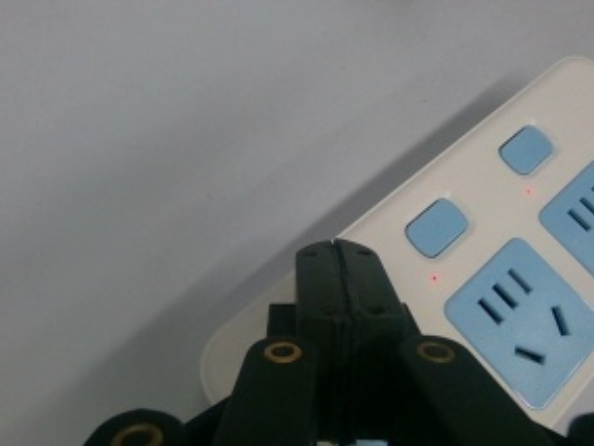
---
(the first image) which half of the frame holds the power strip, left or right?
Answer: right
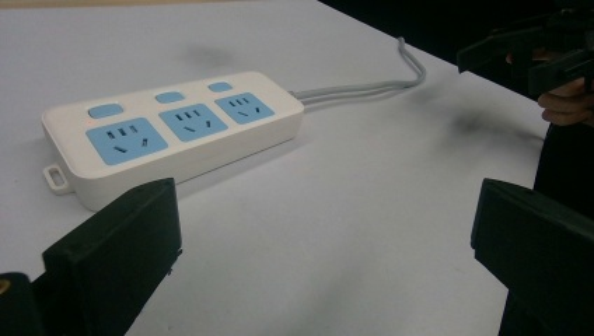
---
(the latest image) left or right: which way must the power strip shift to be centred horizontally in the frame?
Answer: right
